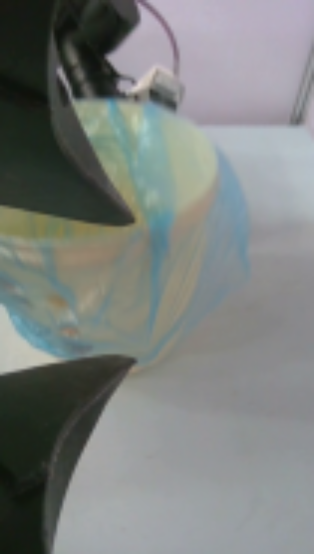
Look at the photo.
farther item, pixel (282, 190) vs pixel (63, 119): pixel (282, 190)
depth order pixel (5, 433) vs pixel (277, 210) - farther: pixel (277, 210)
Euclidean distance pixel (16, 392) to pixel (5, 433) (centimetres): 2.8
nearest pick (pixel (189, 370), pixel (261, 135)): pixel (189, 370)
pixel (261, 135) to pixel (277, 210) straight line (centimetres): 31.4
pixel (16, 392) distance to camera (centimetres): 9.4
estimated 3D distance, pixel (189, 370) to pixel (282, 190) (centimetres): 46.0
